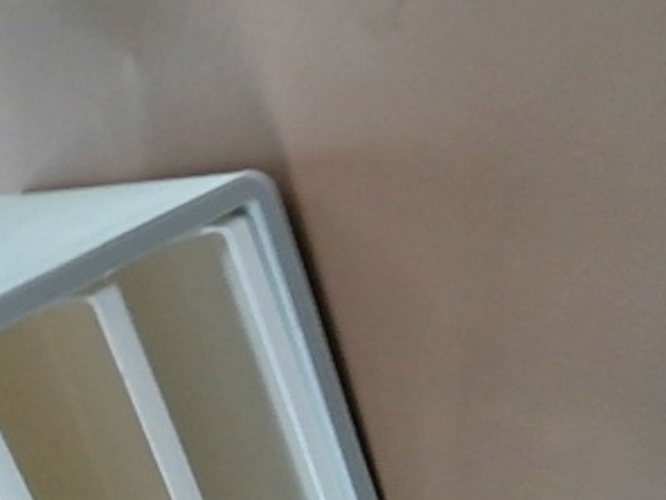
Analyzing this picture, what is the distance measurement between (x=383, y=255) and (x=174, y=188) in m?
0.105

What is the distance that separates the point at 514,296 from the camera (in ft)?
1.012

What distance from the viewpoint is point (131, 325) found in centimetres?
34.1

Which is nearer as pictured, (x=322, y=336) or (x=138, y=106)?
(x=322, y=336)

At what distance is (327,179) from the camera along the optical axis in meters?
0.360

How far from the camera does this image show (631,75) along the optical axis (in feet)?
0.811

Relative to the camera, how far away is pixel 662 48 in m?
0.237

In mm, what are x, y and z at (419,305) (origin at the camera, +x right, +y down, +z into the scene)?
(32, 22, 348)

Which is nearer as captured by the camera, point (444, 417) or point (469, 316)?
point (469, 316)

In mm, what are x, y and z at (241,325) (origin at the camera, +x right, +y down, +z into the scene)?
(-42, 35, 399)

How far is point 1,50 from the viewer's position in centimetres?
56.7

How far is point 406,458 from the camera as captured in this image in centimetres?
39.5

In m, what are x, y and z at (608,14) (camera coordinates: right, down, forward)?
(0.071, -0.061, 0.244)

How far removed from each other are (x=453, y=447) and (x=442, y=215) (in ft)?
0.342

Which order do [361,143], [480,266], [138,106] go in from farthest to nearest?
1. [138,106]
2. [361,143]
3. [480,266]

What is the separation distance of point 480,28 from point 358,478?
22.3cm

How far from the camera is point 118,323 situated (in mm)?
337

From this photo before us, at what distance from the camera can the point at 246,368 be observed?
41.4cm

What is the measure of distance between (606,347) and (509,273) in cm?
3.9

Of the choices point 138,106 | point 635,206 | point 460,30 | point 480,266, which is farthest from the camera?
point 138,106

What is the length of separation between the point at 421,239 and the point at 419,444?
10.1 centimetres

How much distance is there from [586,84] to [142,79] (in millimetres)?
251
